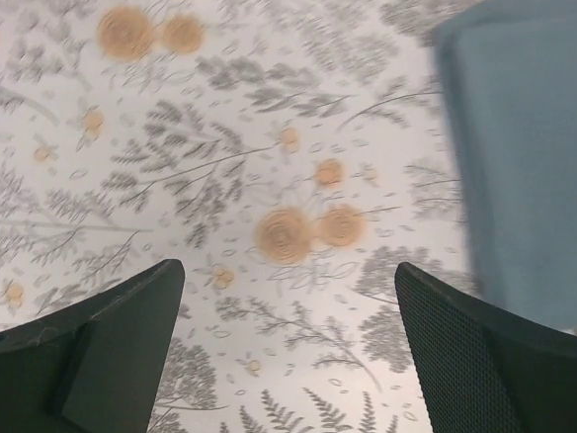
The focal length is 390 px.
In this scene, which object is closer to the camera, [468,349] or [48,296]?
[468,349]

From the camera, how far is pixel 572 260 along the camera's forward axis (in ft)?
0.92

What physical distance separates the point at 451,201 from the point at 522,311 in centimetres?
9.6

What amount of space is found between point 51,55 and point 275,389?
0.28 metres

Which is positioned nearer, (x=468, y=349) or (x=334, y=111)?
(x=468, y=349)

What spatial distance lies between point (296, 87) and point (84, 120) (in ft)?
0.50

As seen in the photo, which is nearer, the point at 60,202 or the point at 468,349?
the point at 468,349

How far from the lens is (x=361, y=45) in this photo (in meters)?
0.28

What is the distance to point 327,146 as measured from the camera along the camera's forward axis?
27.7cm

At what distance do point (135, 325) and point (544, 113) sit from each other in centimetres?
31.0

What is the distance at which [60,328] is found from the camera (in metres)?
0.08

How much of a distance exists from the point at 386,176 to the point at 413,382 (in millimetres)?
148

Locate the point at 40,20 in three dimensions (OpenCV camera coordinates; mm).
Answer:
(-175, -138, 274)

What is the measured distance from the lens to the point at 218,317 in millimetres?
270

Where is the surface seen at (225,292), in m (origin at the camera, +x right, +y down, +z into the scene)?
(-0.044, 0.053, 0.271)

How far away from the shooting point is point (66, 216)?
0.27 metres

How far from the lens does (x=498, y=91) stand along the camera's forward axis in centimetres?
28.3

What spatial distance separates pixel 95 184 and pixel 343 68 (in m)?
0.19

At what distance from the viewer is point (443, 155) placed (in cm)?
28.0

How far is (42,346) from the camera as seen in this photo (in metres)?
0.07

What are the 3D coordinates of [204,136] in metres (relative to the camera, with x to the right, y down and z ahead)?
(-0.060, -0.056, 0.274)
